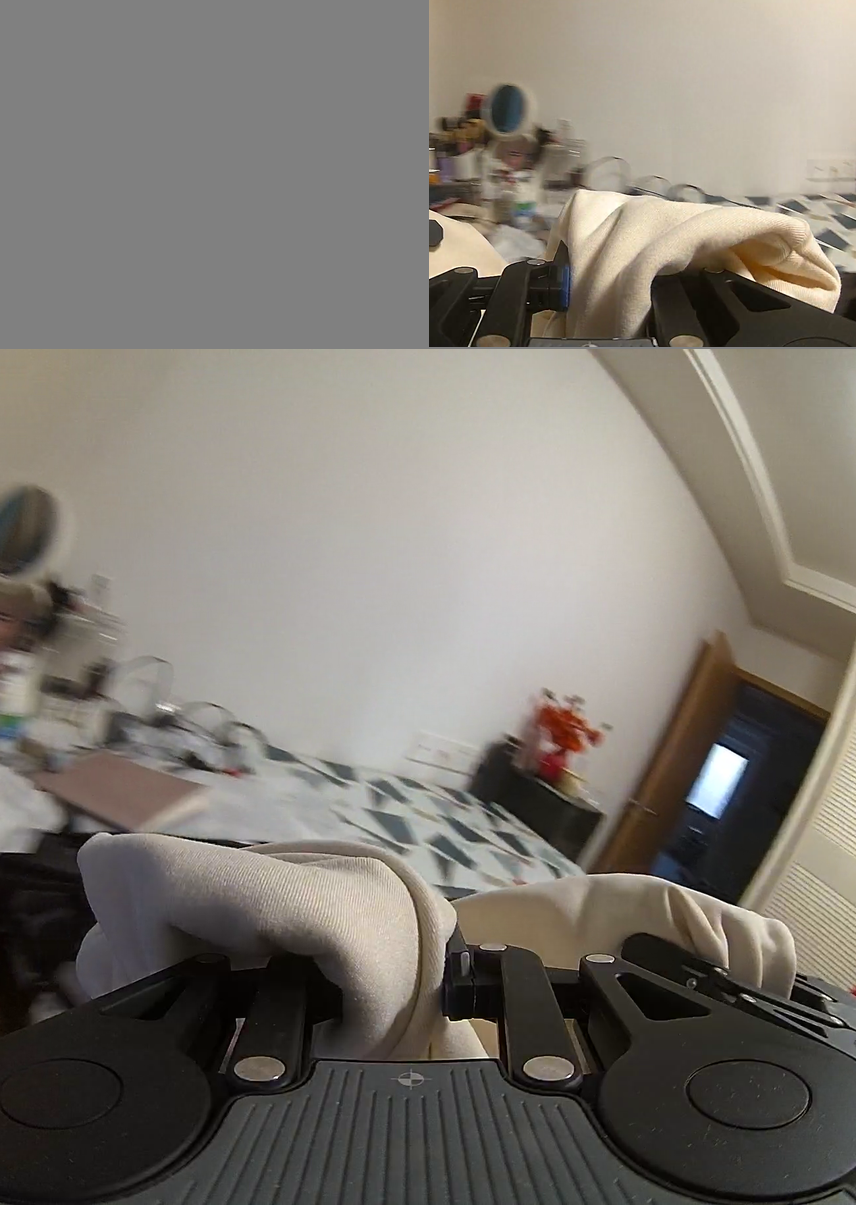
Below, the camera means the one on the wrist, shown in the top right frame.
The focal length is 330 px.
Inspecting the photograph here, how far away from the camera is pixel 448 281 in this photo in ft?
0.235

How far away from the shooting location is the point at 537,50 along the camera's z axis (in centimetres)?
112.5

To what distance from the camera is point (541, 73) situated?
1145 millimetres

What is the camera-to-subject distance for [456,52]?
3.652ft

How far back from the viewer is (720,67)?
115.2 centimetres

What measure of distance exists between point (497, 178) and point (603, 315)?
3.288 ft

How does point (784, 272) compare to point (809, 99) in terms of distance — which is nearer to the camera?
point (784, 272)

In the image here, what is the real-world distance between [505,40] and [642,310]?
1.274 meters

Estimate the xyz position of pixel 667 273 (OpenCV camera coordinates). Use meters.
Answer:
(0.007, 0.026, 0.085)

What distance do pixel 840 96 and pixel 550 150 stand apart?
1.180 metres

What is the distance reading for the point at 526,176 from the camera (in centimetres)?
101.0

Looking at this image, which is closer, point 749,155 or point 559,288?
point 559,288

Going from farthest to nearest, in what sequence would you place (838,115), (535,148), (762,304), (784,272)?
(838,115)
(535,148)
(784,272)
(762,304)

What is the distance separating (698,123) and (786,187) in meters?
0.460

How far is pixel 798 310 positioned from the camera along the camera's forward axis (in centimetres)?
6.5

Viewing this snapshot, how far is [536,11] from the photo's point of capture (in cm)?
108.9

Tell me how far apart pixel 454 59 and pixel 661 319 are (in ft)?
4.551

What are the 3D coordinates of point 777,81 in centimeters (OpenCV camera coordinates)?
(53.2, -34.5, 117.0)

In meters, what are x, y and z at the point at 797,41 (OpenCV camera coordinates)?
(0.635, -0.510, 1.136)

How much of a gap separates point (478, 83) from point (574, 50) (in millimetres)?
408

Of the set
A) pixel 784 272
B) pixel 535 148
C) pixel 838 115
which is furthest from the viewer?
pixel 838 115

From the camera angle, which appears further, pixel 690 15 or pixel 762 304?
pixel 690 15

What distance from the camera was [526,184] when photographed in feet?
3.281
